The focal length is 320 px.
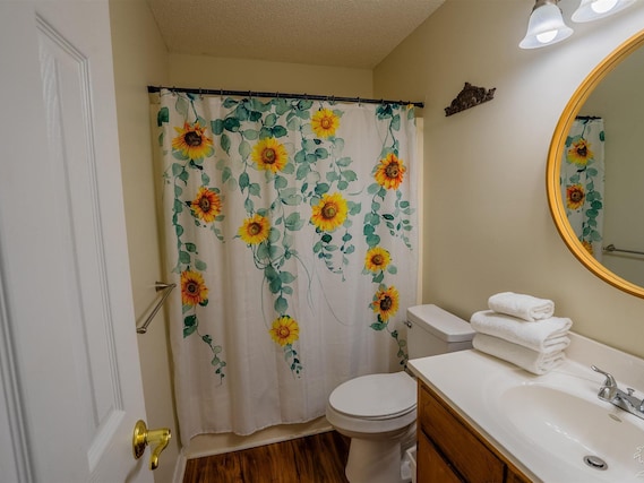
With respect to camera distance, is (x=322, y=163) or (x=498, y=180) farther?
(x=322, y=163)

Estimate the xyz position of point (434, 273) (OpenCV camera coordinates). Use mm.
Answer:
(676, 190, 1888)

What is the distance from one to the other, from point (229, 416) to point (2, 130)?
1884 mm

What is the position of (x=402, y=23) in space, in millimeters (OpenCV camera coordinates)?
(476, -1284, 1857)

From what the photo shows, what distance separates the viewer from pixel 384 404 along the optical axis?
1.50 metres

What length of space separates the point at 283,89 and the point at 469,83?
142cm

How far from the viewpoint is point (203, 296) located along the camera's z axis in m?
1.72

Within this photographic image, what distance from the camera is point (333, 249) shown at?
1842 millimetres

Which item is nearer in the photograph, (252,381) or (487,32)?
(487,32)

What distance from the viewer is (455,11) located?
1.58 metres

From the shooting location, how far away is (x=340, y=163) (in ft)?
5.93

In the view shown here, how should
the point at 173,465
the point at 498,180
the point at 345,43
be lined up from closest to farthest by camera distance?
the point at 498,180
the point at 173,465
the point at 345,43

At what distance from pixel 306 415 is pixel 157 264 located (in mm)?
1222

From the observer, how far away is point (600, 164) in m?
1.02

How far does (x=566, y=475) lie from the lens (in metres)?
0.64

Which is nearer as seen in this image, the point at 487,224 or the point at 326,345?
the point at 487,224

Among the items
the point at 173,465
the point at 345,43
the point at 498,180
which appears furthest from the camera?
the point at 345,43

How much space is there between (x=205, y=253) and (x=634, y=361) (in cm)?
175

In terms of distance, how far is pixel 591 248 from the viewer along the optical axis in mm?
1031

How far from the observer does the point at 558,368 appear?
3.47 ft

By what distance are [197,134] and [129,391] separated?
51.5 inches

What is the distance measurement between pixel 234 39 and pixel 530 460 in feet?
8.08

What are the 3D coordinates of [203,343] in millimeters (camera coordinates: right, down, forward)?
(-639, 551, 1756)
